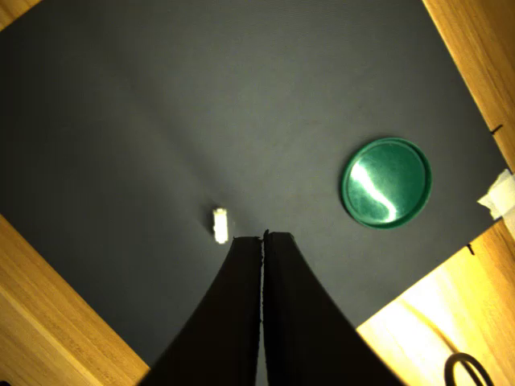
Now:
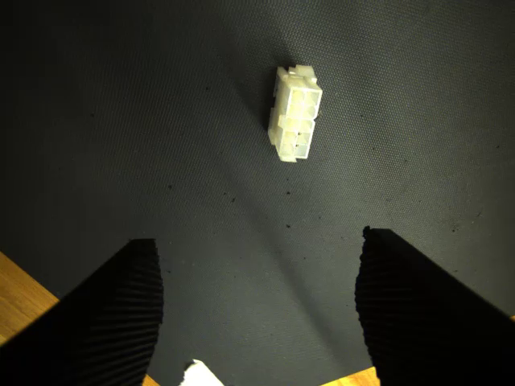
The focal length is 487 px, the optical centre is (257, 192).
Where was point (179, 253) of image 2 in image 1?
[156, 324]
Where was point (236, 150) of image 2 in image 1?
[173, 258]
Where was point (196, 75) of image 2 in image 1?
[146, 225]
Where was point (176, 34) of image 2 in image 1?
[134, 210]
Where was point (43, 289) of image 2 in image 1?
[84, 363]
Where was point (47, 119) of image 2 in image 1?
[79, 262]
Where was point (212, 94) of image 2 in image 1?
[155, 233]
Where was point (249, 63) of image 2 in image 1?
[169, 215]
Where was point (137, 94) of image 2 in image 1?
[120, 240]
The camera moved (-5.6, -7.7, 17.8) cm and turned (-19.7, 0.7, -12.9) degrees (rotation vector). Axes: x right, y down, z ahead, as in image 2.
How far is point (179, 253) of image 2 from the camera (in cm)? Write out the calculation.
Same point in image 1: (156, 324)
Lens distortion: small
With the camera's turn undone = (156, 324) rotated by (19.7, -0.7, 12.9) degrees = (145, 129)
Shift in y = 129 − 253 = -124 px
Pixels from centre = 129 − 192 = -63 px
Depth = (focal length × move down − pixels from centre × move ahead) / shift = (487 × (-7.7) − (-63) × 17.8) / (-124) = (-3749.9 − (-1121.4)) / (-124) = -2628.5 / (-124) = 21.2 cm
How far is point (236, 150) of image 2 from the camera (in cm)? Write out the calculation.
Same point in image 1: (173, 258)
Lens distortion: small
With the camera's turn undone = (173, 258) rotated by (19.7, -0.7, 12.9) degrees = (171, 68)
Shift in y = 68 − 150 = -82 px
Pixels from centre = 68 − 192 = -124 px
Depth = (focal length × move down − pixels from centre × move ahead) / shift = (487 × (-7.7) − (-124) × 17.8) / (-82) = (-3749.9 − (-2207.2)) / (-82) = -1542.7 / (-82) = 18.8 cm
